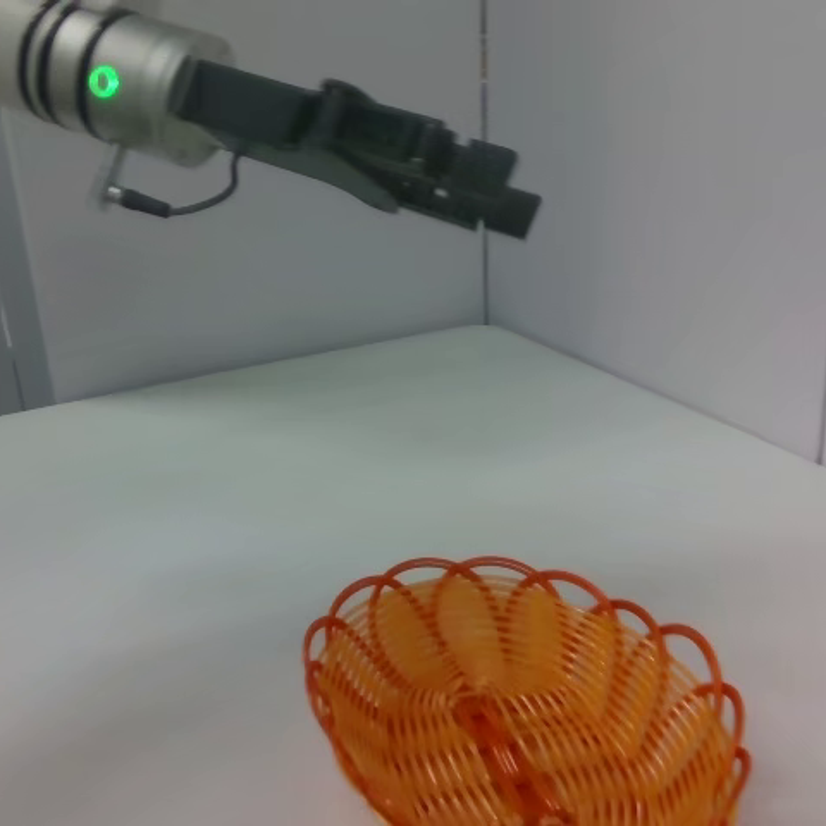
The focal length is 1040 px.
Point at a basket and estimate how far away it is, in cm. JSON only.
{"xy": [474, 697], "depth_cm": 40.9}
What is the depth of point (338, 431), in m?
0.73
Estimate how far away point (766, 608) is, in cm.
47.1
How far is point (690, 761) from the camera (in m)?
0.34
